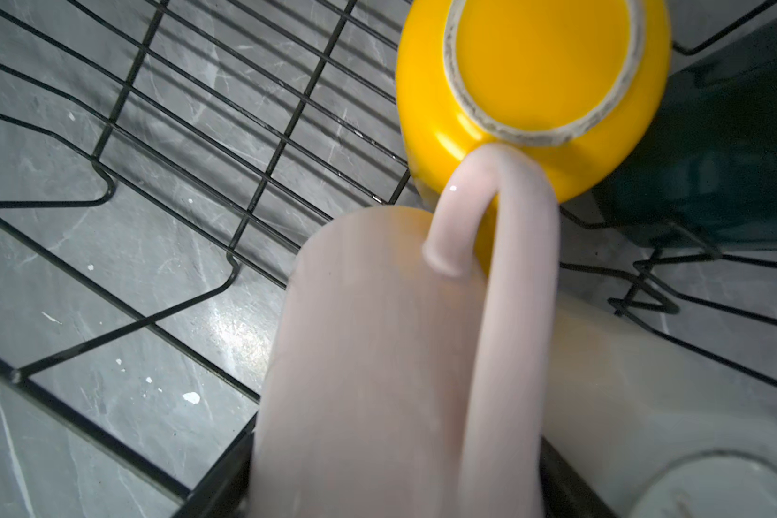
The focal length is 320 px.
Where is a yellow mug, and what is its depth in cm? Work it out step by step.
Position in the image: (533, 72)
Edge pixels: (397, 101), (659, 101)
Apparent span = 659 - 397 = 262 px
Physical span ~ 7.2 cm
Depth = focal length * physical span / apparent span = 320 * 7.2 / 262 = 8.8 cm
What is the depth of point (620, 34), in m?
0.082
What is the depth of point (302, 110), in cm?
21.1
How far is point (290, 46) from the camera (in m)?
0.208
